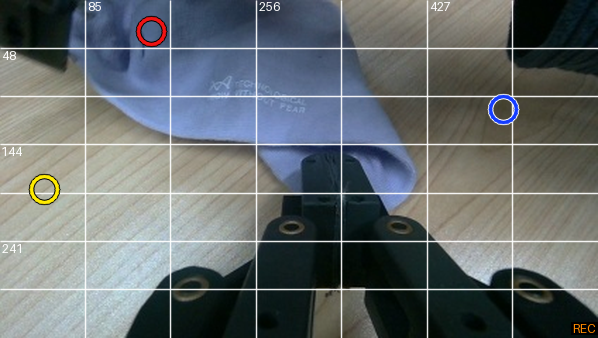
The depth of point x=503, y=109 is 13.0 cm.
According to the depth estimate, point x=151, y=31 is 12.2 cm from the camera.
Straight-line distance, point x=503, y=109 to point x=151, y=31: 15.0 cm.
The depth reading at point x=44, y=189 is 11.8 cm.
